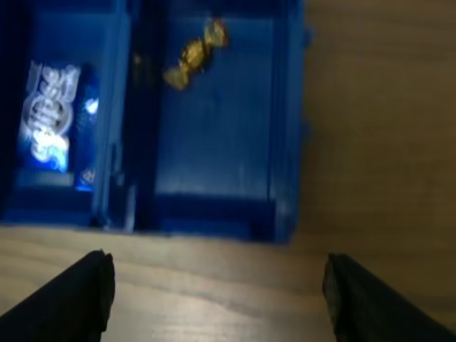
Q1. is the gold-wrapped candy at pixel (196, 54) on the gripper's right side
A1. no

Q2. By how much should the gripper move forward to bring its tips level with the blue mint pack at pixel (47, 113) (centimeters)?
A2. 15.6 cm

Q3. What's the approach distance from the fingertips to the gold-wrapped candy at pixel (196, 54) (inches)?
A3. 7.6 in

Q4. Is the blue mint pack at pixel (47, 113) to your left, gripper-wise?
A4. yes

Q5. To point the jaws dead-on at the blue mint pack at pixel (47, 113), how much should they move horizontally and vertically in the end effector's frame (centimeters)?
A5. 12.2 cm left; 3.2 cm down

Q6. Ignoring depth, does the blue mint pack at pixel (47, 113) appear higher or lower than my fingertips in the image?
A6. higher

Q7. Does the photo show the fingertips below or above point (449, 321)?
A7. above

